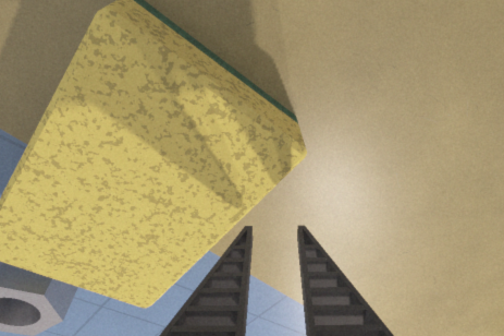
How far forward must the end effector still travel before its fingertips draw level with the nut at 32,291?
~1.4 centimeters

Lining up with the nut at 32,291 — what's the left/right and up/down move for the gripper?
left 11.1 centimeters / down 4.5 centimeters

